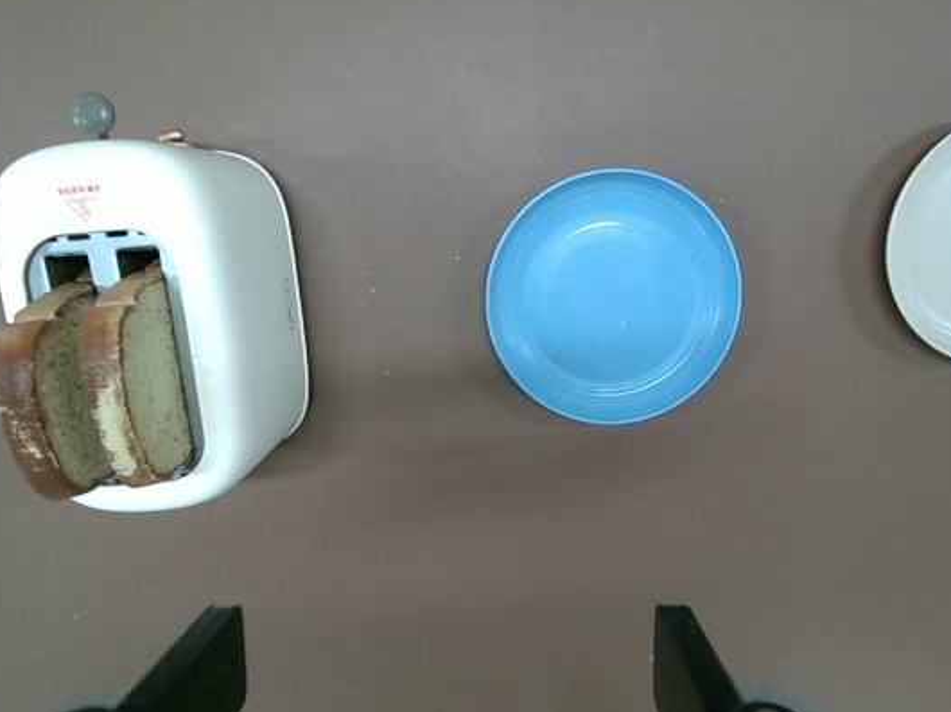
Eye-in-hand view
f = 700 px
Of the toaster and the blue plate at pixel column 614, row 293, the fingertips are closer to the toaster.
In the left-right direction, the slices are displaced from the claw by 18.7 cm to the left.
